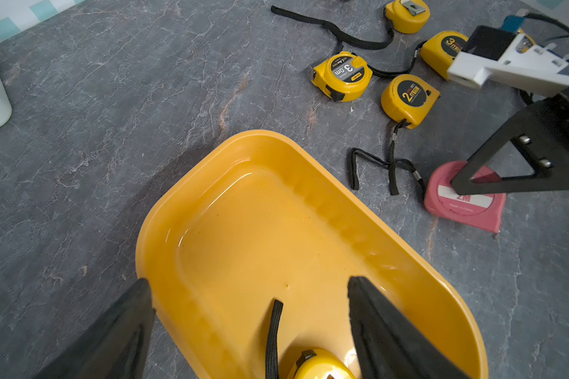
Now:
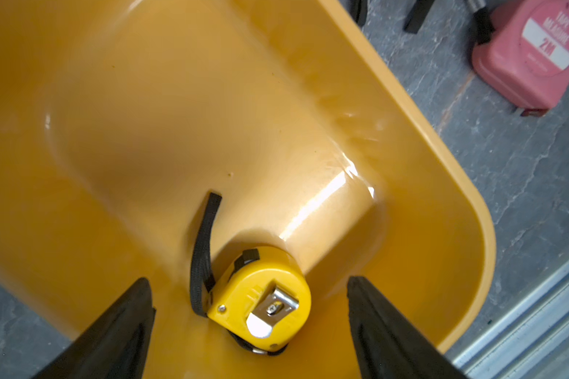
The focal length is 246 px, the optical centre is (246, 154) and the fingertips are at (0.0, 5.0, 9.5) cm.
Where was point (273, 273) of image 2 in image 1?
[328, 368]
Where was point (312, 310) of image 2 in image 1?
out of view
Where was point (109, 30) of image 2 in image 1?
[218, 196]
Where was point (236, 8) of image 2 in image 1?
[286, 183]
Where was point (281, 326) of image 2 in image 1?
out of view
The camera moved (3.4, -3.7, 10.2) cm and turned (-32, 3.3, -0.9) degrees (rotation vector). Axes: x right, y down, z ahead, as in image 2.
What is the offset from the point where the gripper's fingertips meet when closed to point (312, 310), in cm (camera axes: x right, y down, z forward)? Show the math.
Match in image 1: out of view, so can't triangulate
Estimated depth ≈ 17.4 cm
Right of the camera ≈ 4.7 cm
Down from the camera ≈ 10.4 cm
Offset = (right, down, depth) - fingertips = (4.7, 10.4, 17.4) - (0.0, 5.0, 9.5) = (4.7, 5.4, 7.9) cm
Is that point where the fingertips would close? no
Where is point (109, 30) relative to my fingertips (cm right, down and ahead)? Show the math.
Match in image 1: (218, 196)
Lens distortion: small
With the camera's turn undone = (218, 196) rotated by (32, -3.3, 0.9) degrees = (201, 52)
Disparity in x = 201 - 109 = 92 px
Pixels from centre = 201 - 246 = -45 px
Depth = (focal length * move right - pixels from centre * move ahead) / disparity = (246 * 3.4 - (-45) * 10.2) / 92 = (836.4 - (-459)) / 92 = 1295.4 / 92 = 14.1 cm
Right of the camera ≈ -7.9 cm
Down from the camera ≈ -6.7 cm
Offset = (right, down, depth) - fingertips = (-7.9, -6.7, 14.1) - (0.0, 5.0, 9.5) = (-7.9, -11.7, 4.6) cm
Is that point where the fingertips would close? no
